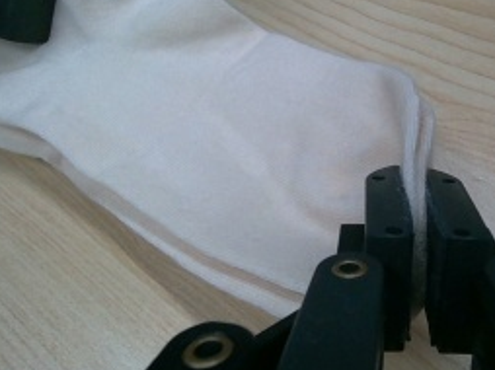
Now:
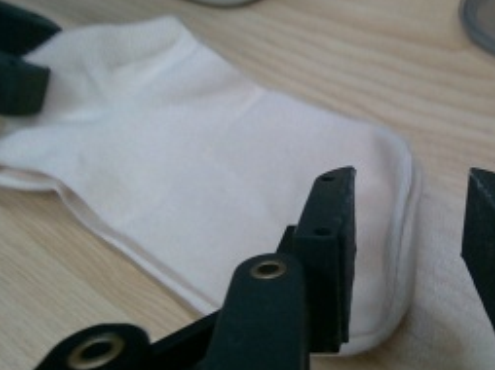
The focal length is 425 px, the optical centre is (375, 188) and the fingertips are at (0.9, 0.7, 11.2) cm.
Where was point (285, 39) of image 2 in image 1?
[323, 4]
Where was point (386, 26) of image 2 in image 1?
out of view
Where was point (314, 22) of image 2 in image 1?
out of view
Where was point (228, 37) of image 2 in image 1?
out of view
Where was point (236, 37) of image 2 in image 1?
[270, 0]
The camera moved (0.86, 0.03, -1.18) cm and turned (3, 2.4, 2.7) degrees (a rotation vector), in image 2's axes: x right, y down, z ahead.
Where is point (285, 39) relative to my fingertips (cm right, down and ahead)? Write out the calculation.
Same point in image 1: (323, 4)
Lens distortion: small
Corrected for the turn = (323, 4) rotated by (-3, -2.4, -2.7) degrees = (298, 32)
Shift in x = 298 − 285 = 13 px
Pixels from centre = 298 − 375 = -77 px
Depth = (focal length × move right − pixels from centre × move ahead) ÷ shift = (425 × 0.86 − (-77) × (-1.18)) ÷ 13 = (365.5 − 90.86) ÷ 13 = 274.64 ÷ 13 = 21.1 cm
Right of the camera = (x − centre x) × depth ÷ focal length = (285 − 375) × 21.1 ÷ 425 = -4.5 cm
Down from the camera = (y − centre y) × depth ÷ focal length = (39 − 188) × 21.1 ÷ 425 = -7.4 cm
Offset = (right, down, depth) − fingertips = (-4.5, -7.4, 21.1) − (0.9, 0.7, 11.2) = (-5.4, -8.1, 9.9) cm
Would closing now pinch that exact spot? no
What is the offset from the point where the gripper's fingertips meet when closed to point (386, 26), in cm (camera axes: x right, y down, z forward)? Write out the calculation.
Same point in image 1: out of view, so can't triangulate
Depth ≈ 20.9 cm
Right of the camera = (x − centre x) × depth ÷ focal length = (386 − 375) × 20.9 ÷ 425 = 0.5 cm
Down from the camera = (y − centre y) × depth ÷ focal length = (26 − 188) × 20.9 ÷ 425 = -8.0 cm
Offset = (right, down, depth) − fingertips = (0.5, -8.0, 20.9) − (0.9, 0.7, 11.2) = (-0.4, -8.7, 9.7) cm
Would closing now pinch that exact spot? no
